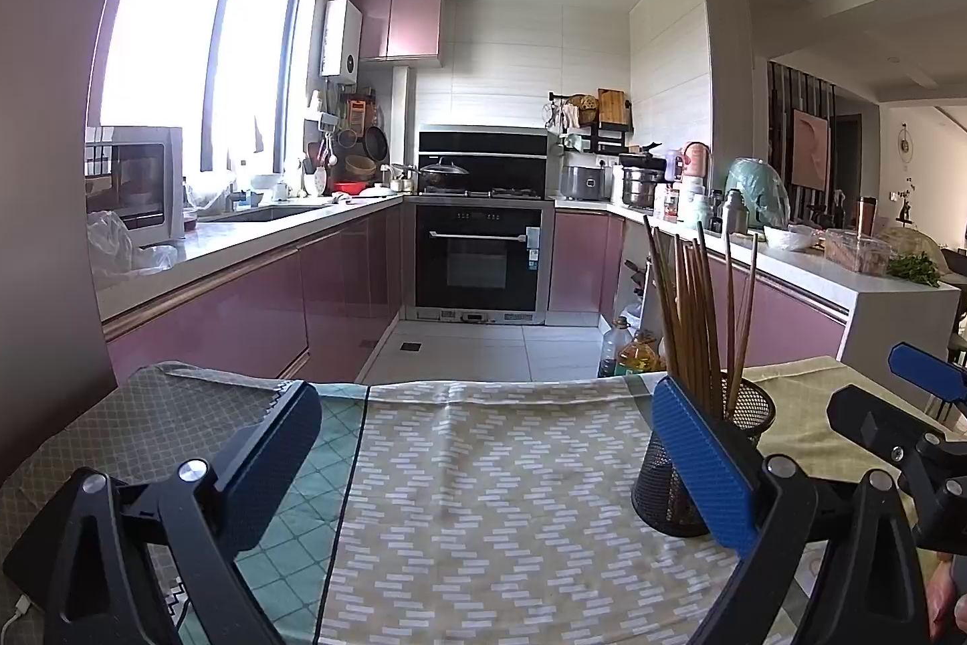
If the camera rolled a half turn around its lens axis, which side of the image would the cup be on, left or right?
left
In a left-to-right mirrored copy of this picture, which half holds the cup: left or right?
left
